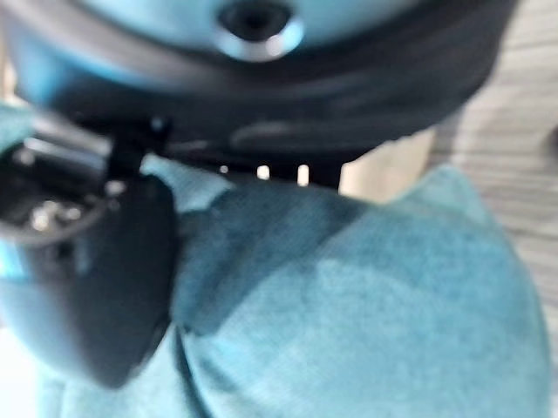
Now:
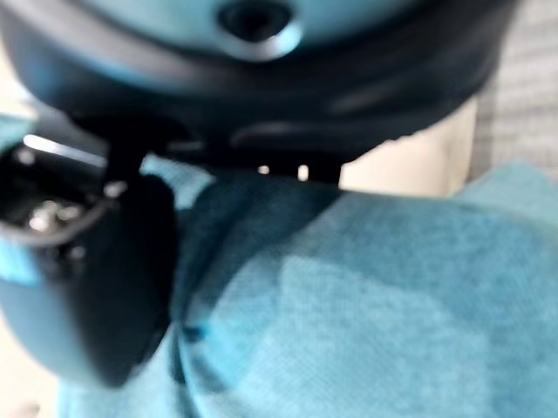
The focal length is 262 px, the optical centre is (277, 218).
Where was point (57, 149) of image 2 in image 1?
moved
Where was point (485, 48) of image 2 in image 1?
on the gripper
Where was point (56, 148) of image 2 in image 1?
moved
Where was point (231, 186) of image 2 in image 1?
moved
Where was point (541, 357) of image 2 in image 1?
out of view
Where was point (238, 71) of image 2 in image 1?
on the gripper
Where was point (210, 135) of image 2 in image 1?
on the gripper
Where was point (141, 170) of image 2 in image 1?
on the gripper
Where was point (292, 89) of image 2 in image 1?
on the gripper
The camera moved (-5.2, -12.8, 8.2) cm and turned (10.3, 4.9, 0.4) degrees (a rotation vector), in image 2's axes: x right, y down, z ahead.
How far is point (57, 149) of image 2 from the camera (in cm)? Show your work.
In image 1: it moved, so can't triangulate
Depth ≈ 5.6 cm
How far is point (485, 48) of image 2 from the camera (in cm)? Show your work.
In image 1: it moves with the camera, so can't triangulate
Depth ≈ 4.7 cm
